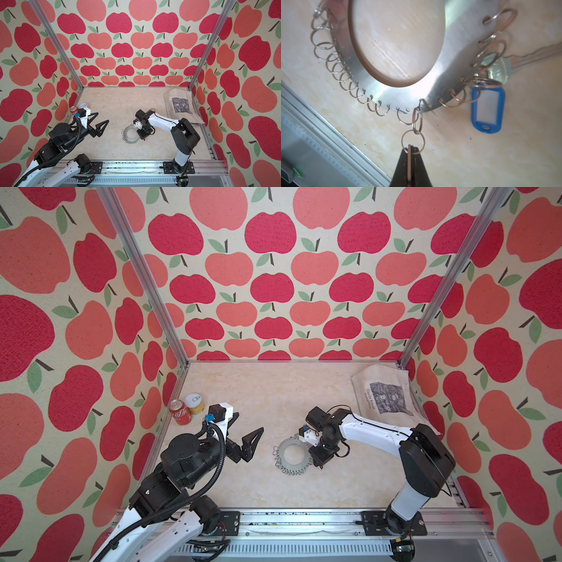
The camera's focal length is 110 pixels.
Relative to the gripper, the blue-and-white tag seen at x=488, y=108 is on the right.
